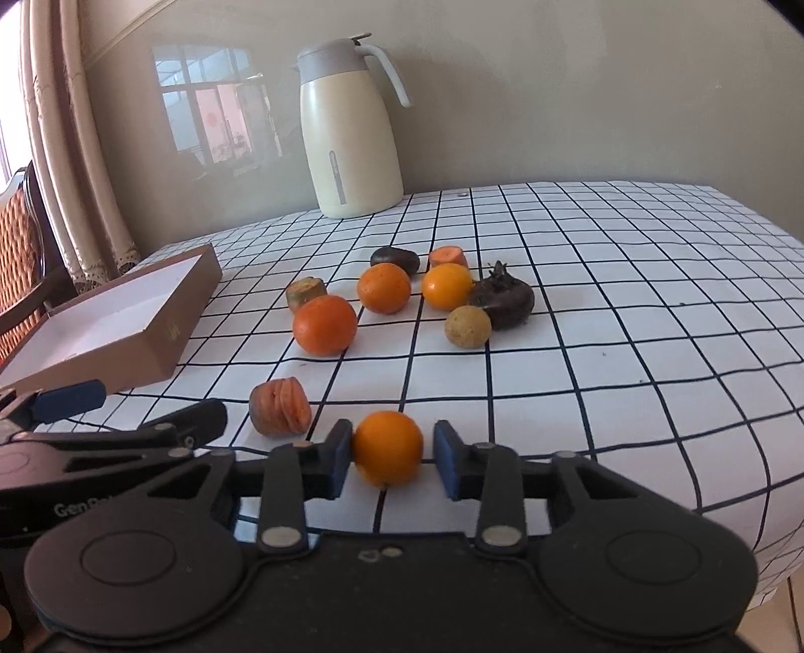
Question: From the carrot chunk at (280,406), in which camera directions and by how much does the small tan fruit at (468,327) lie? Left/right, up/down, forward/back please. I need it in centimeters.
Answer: right by 9.9, up by 4.0, forward by 3.5

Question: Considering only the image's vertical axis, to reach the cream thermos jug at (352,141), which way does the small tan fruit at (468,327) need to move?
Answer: up

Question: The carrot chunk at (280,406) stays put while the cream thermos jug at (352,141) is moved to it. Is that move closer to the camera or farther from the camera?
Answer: closer

